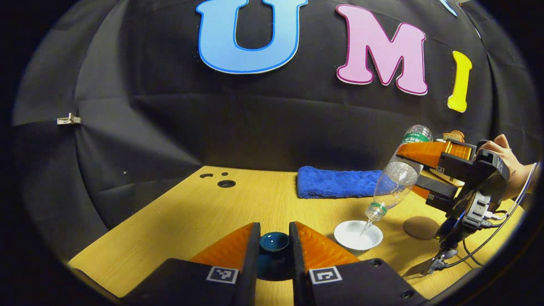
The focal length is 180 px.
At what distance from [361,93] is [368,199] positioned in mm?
335

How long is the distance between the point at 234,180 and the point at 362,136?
0.429 meters

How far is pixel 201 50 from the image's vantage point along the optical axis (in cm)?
37.9

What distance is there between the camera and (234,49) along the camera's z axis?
0.385 meters

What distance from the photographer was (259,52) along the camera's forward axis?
392 mm

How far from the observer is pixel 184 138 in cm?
55.0

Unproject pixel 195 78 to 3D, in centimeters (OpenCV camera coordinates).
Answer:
(-22.0, -24.0, 43.2)

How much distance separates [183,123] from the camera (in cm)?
51.5

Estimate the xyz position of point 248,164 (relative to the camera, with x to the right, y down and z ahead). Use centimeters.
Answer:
(-8.0, 4.5, 60.2)

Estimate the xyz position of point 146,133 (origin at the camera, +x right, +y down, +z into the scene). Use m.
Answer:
(-0.438, -0.069, 0.502)

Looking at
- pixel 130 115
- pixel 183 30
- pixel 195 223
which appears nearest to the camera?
pixel 195 223

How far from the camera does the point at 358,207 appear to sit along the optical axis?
38.3cm

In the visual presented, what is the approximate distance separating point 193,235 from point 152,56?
1.876 feet

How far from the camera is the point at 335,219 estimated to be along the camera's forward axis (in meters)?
0.340

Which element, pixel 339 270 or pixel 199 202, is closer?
pixel 339 270

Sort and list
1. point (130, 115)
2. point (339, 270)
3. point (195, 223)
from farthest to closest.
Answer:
point (130, 115)
point (195, 223)
point (339, 270)

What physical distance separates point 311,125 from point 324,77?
15.8 centimetres

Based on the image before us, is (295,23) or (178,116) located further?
(178,116)

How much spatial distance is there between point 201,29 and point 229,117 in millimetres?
319

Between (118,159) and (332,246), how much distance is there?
27.18 inches

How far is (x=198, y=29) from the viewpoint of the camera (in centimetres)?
35.5

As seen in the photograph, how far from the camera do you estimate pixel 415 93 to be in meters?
0.400
